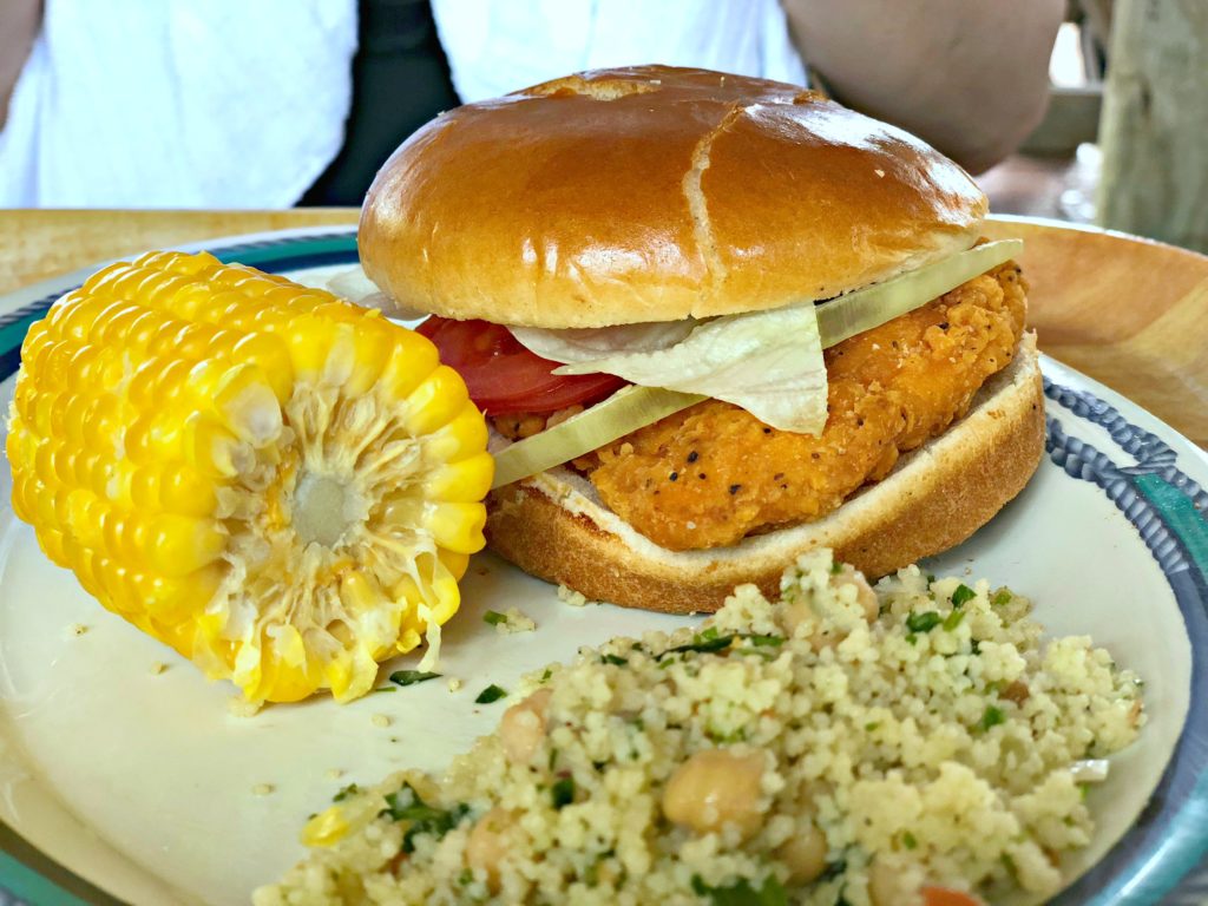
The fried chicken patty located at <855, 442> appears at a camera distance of 312 mm.
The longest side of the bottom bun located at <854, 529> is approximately 95 mm.
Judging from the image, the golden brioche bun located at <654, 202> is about 106 mm long.
